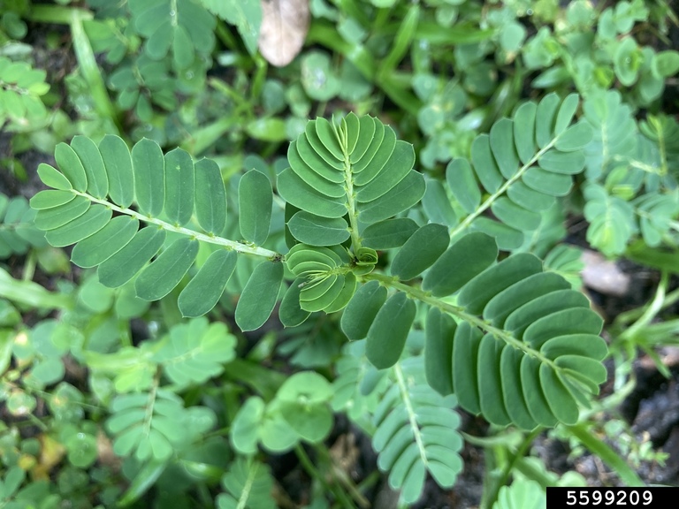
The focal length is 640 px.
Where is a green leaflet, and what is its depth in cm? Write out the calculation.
Position in the image: (439, 351)
Opposite edges: (436, 307), (441, 394)
Size in the image = √((441 - 436)² + (394 - 307)²) = 87 px
Real size ≈ 1.5 cm
Depth = focal length × real size / size in the image = 640 × 1.5 / 87 = 11.0 cm
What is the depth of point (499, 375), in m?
0.111
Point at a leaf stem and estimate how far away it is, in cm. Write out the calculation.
Position in the image: (459, 314)
Opposite edges: (360, 277), (560, 368)
Size in the image = √((560 - 360)² + (368 - 277)²) = 220 px
Real size ≈ 3.7 cm
Depth = focal length × real size / size in the image = 640 × 3.7 / 220 = 10.8 cm
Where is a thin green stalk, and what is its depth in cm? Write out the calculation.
Position in the image: (188, 231)
Opposite edges: (72, 191), (280, 260)
Size in the image = √((280 - 72)² + (260 - 191)²) = 219 px
Real size ≈ 3.7 cm
Depth = focal length × real size / size in the image = 640 × 3.7 / 219 = 10.8 cm
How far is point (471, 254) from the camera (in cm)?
11.0
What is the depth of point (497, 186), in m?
0.133
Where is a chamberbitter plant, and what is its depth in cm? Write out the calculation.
Position in the image: (340, 266)
Opposite edges: (31, 204), (601, 323)
Size in the image = √((601 - 31)² + (323 - 204)²) = 582 px
Real size ≈ 10.0 cm
Depth = focal length × real size / size in the image = 640 × 10.0 / 582 = 11.0 cm
